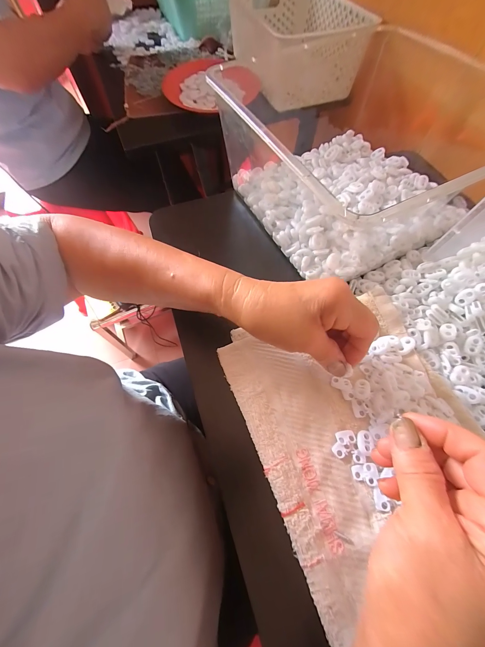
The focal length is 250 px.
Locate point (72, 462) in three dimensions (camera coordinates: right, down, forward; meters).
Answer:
(-0.117, 0.095, 0.173)

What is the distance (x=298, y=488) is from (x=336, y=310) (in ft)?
0.53

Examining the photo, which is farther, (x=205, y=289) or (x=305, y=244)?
(x=305, y=244)

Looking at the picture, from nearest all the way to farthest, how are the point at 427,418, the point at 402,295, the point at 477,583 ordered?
the point at 477,583 → the point at 427,418 → the point at 402,295

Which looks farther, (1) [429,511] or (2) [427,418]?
(2) [427,418]

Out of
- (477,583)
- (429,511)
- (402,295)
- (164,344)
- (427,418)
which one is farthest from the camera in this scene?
(164,344)

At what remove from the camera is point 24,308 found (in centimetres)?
22.2

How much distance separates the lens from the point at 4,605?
12.2 cm

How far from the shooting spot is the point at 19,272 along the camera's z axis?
0.21 metres

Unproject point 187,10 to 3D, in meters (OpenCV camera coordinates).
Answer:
(-0.133, -0.764, 0.614)

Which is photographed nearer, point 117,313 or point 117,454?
point 117,454

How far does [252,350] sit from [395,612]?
0.21 m

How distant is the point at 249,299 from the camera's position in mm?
204

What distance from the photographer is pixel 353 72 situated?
0.50 meters

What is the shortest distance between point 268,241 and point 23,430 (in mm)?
341

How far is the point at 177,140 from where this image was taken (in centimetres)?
48.7

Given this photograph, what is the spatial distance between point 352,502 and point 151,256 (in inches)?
11.44

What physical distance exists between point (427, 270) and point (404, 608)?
0.32 m

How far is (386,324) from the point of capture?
11.36 inches

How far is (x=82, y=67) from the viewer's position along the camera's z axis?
748 millimetres

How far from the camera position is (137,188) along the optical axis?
0.86 meters

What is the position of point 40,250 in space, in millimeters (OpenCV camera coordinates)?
(-186, -67, 231)

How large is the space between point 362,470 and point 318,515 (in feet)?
0.18
